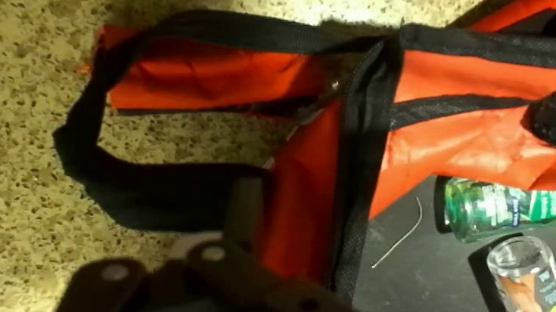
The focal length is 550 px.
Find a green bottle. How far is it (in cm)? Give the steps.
Pixel: (489, 208)
Edges: (443, 207), (549, 221)
Span in pixels = sqrt((549 - 443)^2 + (221 - 207)^2) = 107 px
Actual span ≈ 5.8 cm
Distance from the camera = focal length * actual span / span in pixels = 550 * 5.8 / 107 = 29.8 cm
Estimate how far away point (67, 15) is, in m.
0.260
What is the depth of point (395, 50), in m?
0.231
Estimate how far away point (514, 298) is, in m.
0.305
